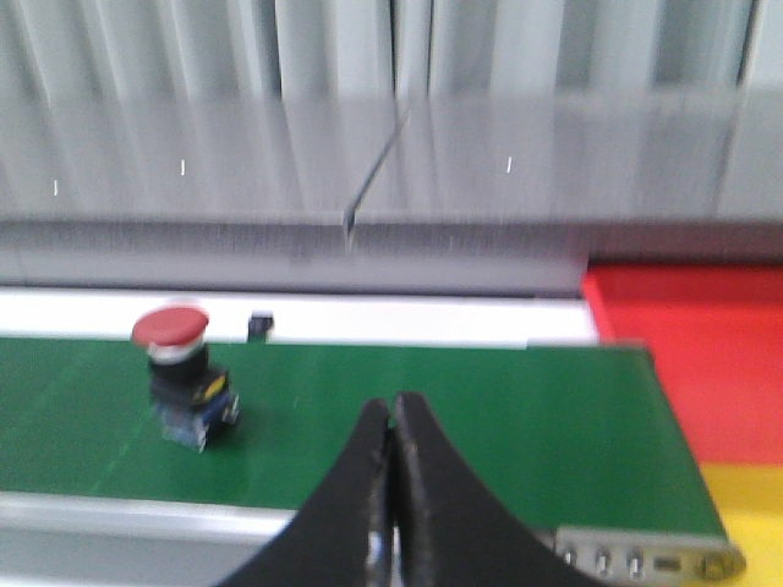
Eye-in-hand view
(1) Would the red button go between two walls 1 centimeter apart? Answer yes or no.
Solution: no
(2) The red tray is how far from the camera?
Solution: 53.7 centimeters
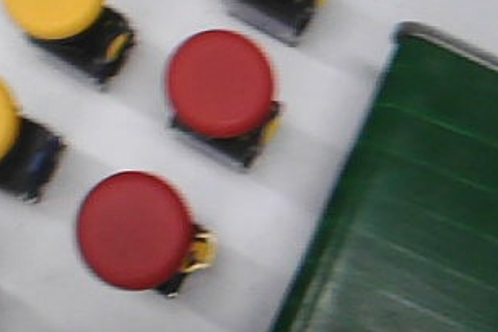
(3) The red button near <135, 230> is how far from the camera?
Solution: 25.4 centimeters
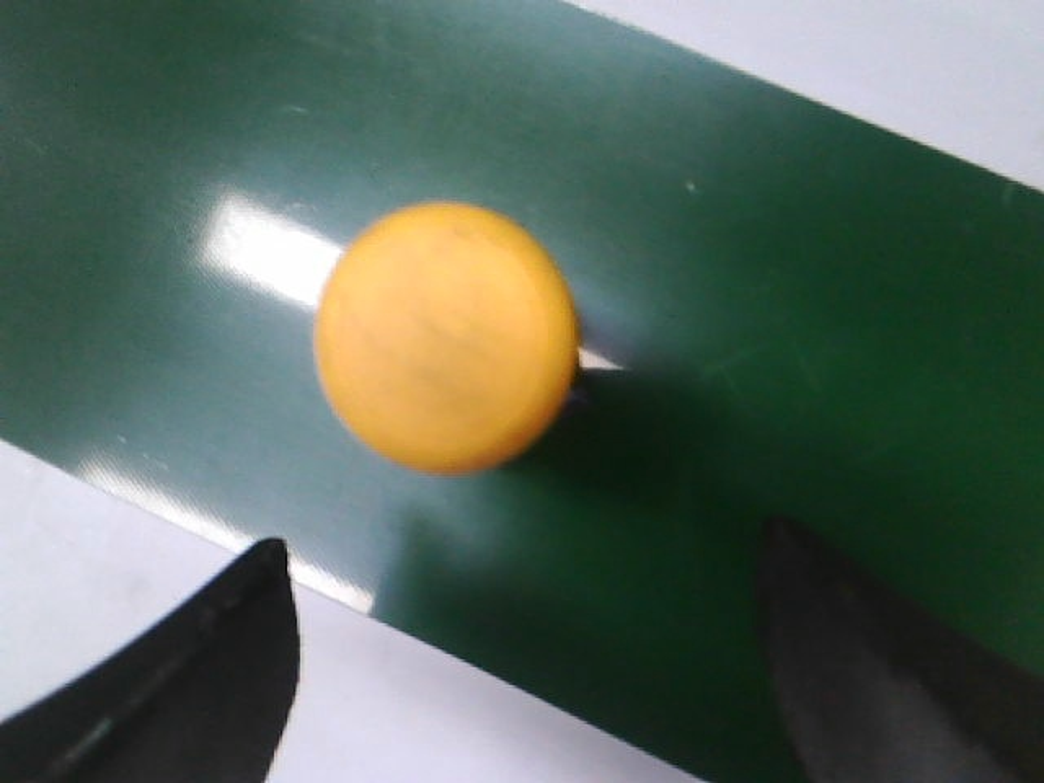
(4) The yellow cap is how far from the camera?
Solution: 9.7 centimeters
